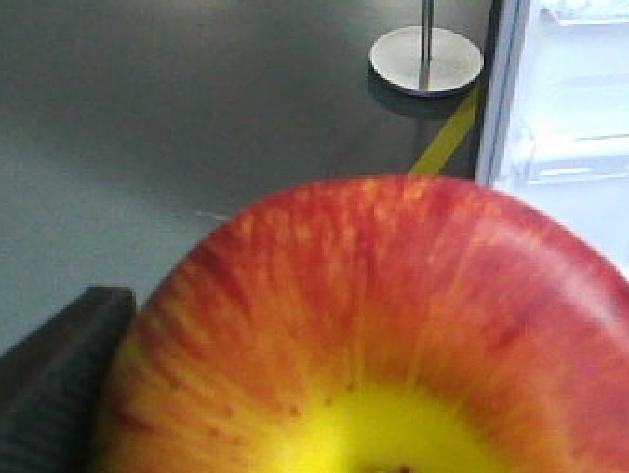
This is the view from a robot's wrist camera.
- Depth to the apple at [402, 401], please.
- The depth is 9.3cm.
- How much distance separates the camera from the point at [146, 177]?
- Looks like 190.7cm.
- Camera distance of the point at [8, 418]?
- It's about 8.7cm away.
